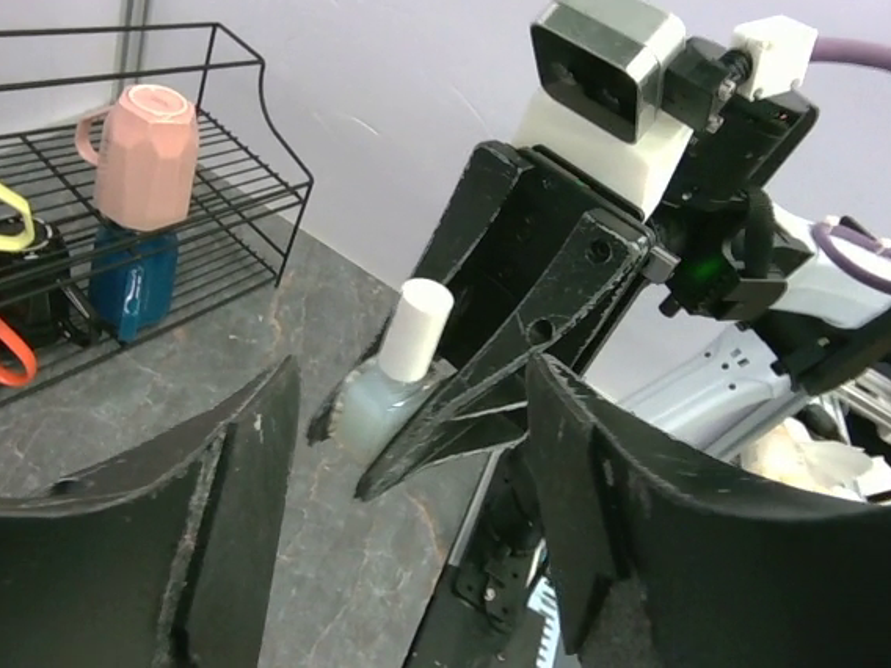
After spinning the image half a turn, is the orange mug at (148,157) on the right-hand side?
Yes

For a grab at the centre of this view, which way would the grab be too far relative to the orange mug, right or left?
Right

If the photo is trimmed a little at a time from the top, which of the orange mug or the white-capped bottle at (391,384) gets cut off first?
The orange mug

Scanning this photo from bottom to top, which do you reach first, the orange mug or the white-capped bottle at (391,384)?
The white-capped bottle

